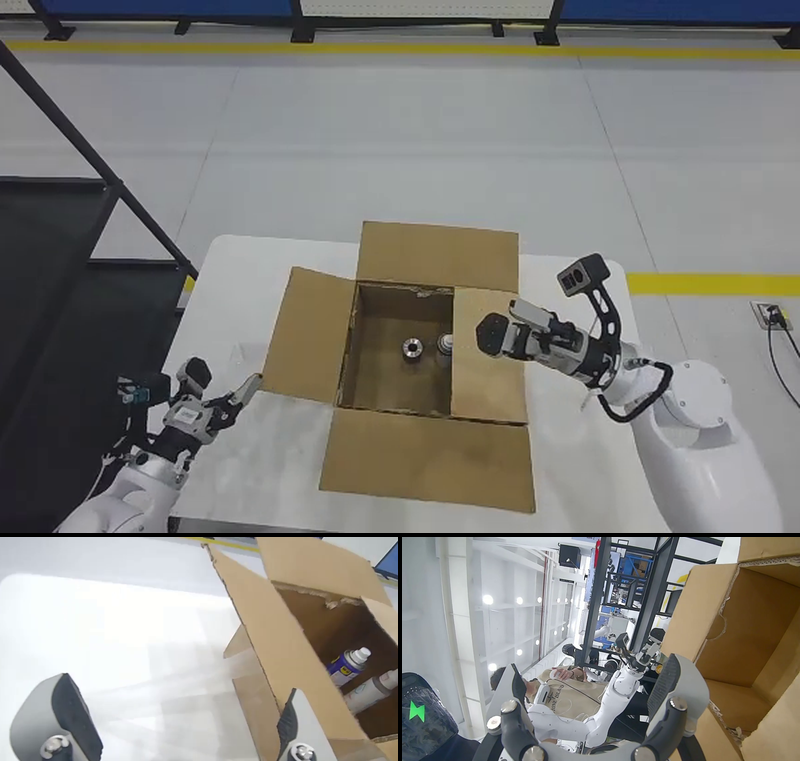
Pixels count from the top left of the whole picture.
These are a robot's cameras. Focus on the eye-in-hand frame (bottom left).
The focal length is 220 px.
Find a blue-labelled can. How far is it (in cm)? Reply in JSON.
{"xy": [348, 664], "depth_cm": 36.3}
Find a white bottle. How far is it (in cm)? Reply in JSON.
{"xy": [377, 687], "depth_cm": 34.4}
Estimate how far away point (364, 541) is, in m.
2.68
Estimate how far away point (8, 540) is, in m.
1.48
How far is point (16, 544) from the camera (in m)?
1.47
